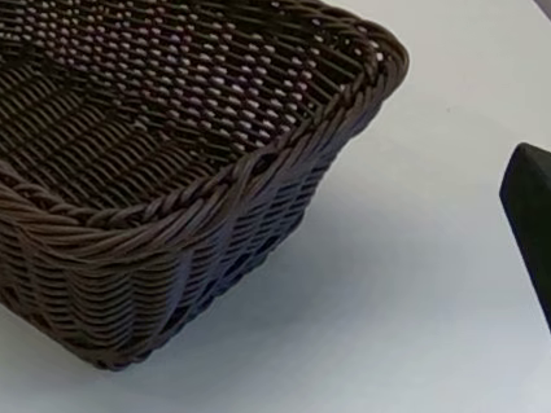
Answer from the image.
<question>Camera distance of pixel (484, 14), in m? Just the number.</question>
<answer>0.740</answer>
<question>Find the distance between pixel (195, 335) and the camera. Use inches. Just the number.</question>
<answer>16.6</answer>
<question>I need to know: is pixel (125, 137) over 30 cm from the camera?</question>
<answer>yep</answer>
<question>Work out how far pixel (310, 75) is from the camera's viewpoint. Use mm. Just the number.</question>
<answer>461</answer>
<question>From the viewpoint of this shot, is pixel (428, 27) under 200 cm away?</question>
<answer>yep</answer>
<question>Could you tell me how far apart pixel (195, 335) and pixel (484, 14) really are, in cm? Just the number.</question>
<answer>43.7</answer>
